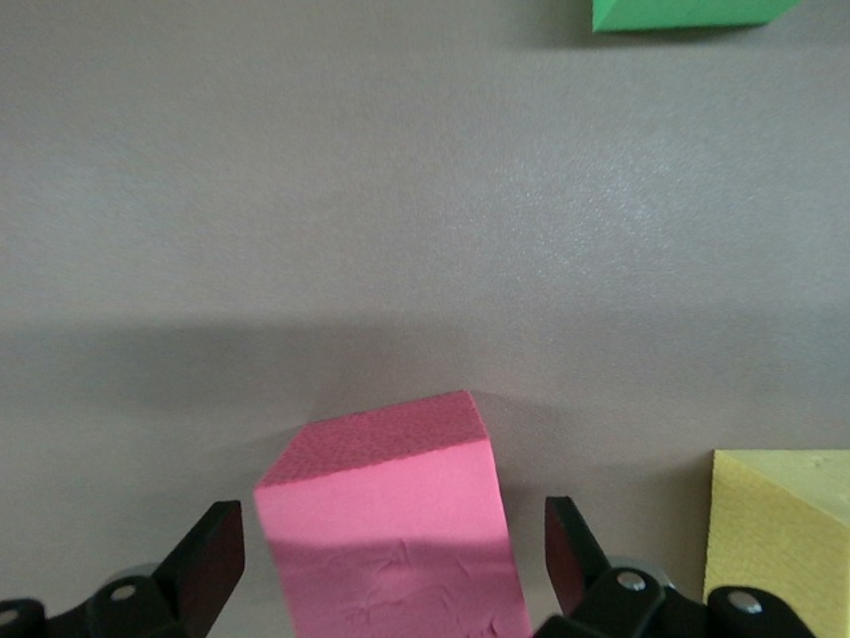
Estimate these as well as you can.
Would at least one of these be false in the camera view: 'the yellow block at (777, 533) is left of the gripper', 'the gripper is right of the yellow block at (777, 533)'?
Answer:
Yes
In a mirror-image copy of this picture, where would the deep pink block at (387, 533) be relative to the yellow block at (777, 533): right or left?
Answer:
Right
